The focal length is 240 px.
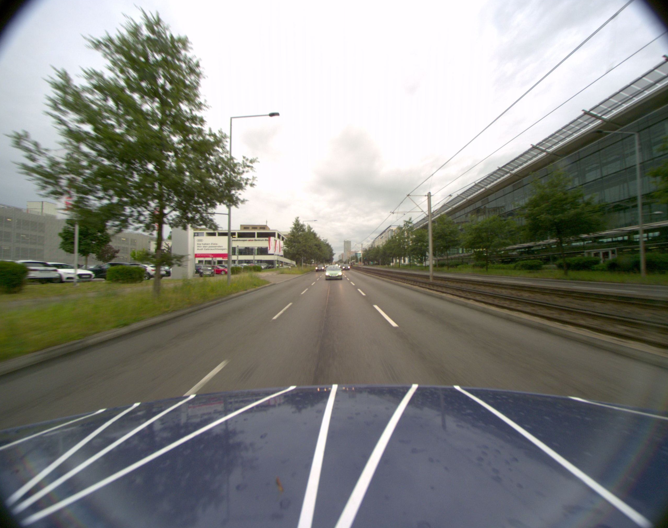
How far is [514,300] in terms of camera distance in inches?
396

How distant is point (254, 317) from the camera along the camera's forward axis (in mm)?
7807

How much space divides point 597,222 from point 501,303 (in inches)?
741

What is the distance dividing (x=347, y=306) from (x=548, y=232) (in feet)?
84.7

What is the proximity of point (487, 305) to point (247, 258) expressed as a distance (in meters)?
71.4

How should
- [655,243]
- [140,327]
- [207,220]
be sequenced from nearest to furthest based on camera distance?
[140,327], [207,220], [655,243]

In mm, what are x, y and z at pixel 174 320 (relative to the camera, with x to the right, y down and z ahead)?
(-5041, 1788, 7483)

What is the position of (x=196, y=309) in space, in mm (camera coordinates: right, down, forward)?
(-5132, 1688, 8851)

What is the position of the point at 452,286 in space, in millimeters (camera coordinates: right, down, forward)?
(8123, 1539, 16274)

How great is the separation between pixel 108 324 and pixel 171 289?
4746 millimetres

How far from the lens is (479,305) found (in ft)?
29.4

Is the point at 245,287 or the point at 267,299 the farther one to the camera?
the point at 245,287

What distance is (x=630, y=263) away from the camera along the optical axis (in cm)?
2214

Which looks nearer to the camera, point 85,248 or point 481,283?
point 481,283

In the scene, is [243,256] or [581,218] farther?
[243,256]

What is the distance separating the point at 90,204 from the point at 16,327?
506 cm

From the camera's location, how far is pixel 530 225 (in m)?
23.3

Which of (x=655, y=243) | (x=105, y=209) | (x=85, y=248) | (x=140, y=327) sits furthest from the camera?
(x=655, y=243)

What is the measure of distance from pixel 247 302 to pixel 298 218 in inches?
1470

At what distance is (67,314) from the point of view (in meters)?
6.55

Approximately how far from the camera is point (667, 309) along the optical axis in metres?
7.43

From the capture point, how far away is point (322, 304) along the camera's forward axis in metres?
10.1

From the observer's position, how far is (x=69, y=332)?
196 inches
